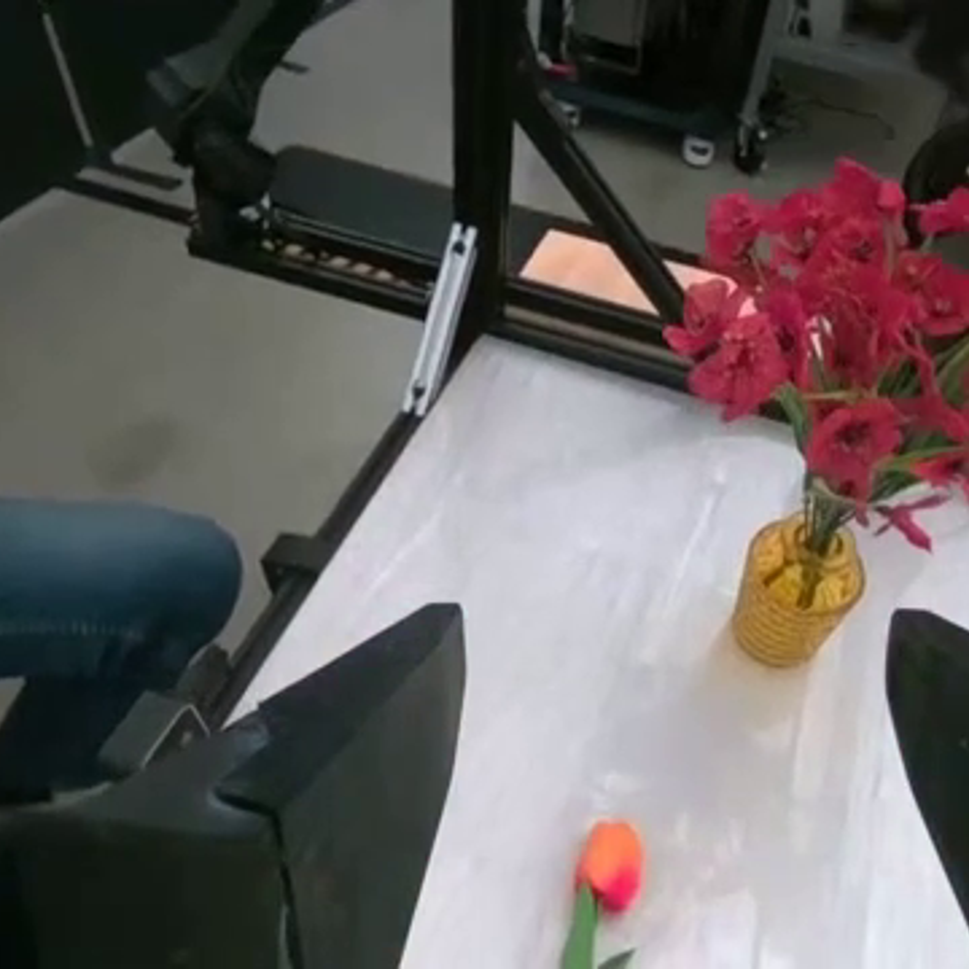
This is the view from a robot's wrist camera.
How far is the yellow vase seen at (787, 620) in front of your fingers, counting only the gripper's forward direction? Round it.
37 centimeters

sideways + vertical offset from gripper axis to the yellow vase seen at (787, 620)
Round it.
10 centimeters to the right, 21 centimeters down

